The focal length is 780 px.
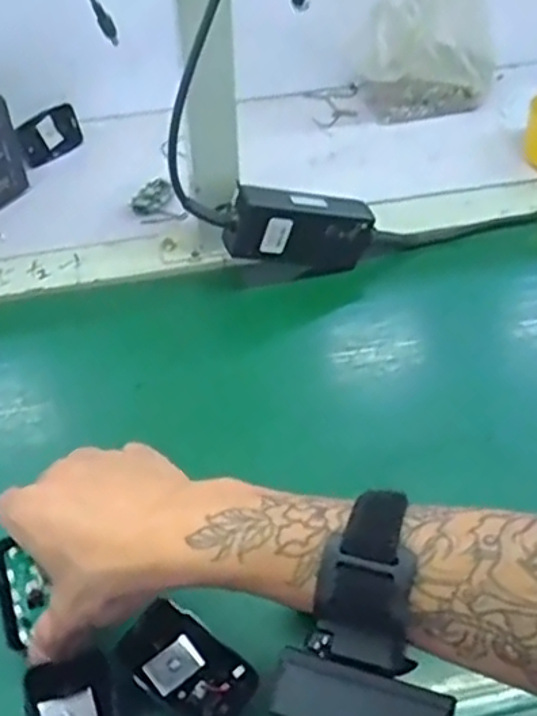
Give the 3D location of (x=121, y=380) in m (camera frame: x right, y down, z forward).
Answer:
(-0.179, 0.027, 0.940)

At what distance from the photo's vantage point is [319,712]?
11.72 inches

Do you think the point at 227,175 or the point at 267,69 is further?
the point at 267,69

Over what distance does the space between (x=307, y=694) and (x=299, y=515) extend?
0.070 m

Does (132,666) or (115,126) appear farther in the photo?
(115,126)

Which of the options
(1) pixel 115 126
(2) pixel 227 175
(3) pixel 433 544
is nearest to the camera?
(3) pixel 433 544

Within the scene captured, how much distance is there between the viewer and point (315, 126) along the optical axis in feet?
2.727

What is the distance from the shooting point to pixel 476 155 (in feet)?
2.734

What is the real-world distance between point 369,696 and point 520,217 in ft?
1.698

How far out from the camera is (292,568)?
296 mm

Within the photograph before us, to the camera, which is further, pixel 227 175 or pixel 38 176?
pixel 38 176

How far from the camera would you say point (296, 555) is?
0.297 m

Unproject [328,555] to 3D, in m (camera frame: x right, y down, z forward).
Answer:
(0.023, 0.076, 0.295)

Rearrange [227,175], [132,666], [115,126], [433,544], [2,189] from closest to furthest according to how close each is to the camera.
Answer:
[433,544]
[132,666]
[227,175]
[2,189]
[115,126]

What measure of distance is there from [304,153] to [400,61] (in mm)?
125

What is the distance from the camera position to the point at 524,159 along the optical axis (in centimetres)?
79.9

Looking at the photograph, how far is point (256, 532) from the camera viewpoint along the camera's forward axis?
0.305 m

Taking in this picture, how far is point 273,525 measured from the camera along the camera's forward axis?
1.000 ft

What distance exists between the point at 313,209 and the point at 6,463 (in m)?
0.523

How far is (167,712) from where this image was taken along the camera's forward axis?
0.380 metres

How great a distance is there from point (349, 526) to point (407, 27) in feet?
1.949

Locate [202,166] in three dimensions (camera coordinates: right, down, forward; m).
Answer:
(-0.050, -0.146, 0.602)

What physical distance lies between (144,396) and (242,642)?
59.0cm
